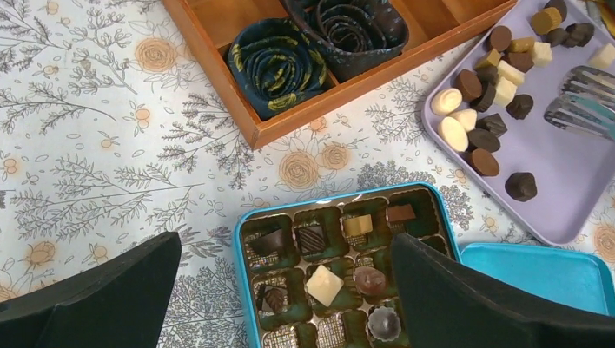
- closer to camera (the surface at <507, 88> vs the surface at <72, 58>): The surface at <72, 58>
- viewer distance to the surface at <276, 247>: 31.2 centimetres
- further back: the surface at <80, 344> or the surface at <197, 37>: The surface at <197, 37>
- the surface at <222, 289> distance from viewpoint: 31.7 centimetres
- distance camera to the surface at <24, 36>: 34.0 centimetres
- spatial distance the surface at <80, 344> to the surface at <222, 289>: 25.1 centimetres
